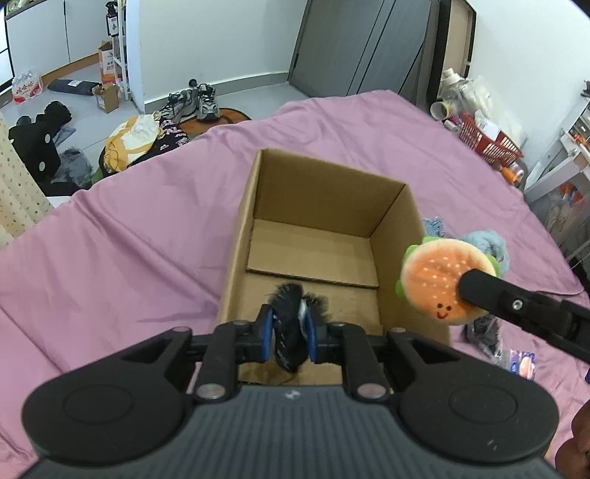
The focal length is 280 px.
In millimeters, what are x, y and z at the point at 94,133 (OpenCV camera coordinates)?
(-896, -508, 935)

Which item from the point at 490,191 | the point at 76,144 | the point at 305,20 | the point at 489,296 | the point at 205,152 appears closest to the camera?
the point at 489,296

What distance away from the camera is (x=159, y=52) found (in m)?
0.860

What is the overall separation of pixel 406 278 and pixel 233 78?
1475mm

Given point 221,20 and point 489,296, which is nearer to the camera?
point 489,296

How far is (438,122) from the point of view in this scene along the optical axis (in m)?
0.569

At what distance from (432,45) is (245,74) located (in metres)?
1.038

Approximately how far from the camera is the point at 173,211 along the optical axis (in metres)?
0.290

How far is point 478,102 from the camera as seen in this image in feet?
2.037

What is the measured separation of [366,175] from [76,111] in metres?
1.575

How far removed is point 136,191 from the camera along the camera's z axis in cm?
29.3

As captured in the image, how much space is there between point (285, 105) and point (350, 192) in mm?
316

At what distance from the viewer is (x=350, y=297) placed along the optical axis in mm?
270

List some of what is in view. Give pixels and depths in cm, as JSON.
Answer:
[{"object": "black frilly cloth", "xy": [290, 331], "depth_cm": 12.8}, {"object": "open cardboard box", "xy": [324, 206], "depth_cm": 28.4}, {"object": "burger plush", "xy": [438, 279], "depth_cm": 13.3}]

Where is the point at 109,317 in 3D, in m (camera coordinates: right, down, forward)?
(-0.174, 0.069, 0.213)

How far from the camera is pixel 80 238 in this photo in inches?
9.59

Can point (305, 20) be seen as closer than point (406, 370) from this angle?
No

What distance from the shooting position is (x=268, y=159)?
0.793 feet
